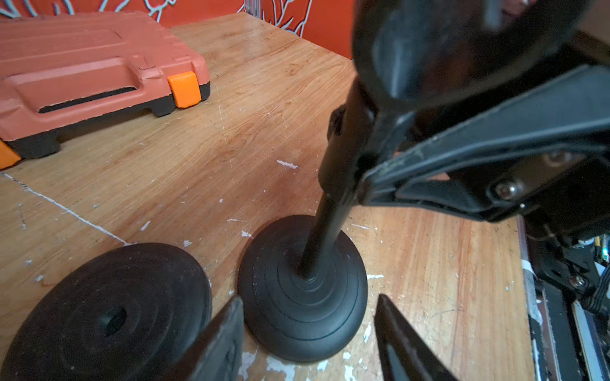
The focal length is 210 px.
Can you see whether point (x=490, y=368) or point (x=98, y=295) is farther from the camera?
point (x=490, y=368)
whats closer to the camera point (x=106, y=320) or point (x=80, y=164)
point (x=106, y=320)
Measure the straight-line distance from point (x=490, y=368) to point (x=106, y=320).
approx. 29.4 cm
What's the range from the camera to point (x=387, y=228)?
approx. 24.7 cm
